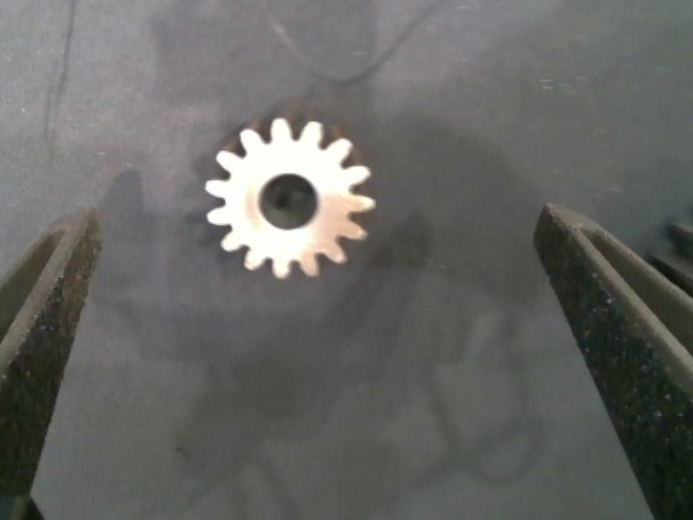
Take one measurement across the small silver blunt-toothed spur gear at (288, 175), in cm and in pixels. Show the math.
True size ≈ 3.5 cm
Edges: (285, 121), (294, 262)
Size in pixels = sqrt((294 - 285)^2 + (262 - 121)^2) = 141 px
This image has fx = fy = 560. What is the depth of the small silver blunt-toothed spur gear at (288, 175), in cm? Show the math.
Depth = focal length * true size / size in pixels = 560 * 3.5 / 141 = 13.9 cm
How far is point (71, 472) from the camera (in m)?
0.204
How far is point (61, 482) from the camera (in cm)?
20.6
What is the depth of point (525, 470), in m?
0.194
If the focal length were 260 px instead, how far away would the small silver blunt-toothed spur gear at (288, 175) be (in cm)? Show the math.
Depth = focal length * true size / size in pixels = 260 * 3.5 / 141 = 6.5 cm
